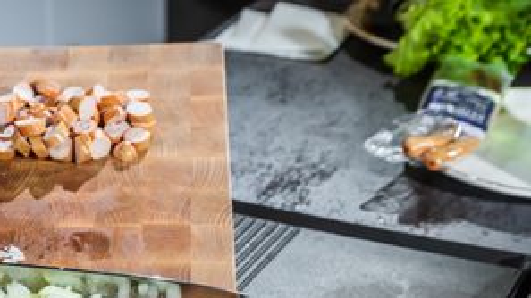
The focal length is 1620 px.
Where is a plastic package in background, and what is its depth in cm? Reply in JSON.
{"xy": [446, 116], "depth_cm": 135.3}
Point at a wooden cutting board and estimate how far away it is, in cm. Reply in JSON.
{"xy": [40, 204], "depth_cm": 107.0}
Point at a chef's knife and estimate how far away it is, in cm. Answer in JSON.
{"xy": [43, 273], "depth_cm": 95.1}
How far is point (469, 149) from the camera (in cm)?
131.5
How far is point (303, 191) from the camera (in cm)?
130.4
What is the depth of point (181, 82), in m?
1.190
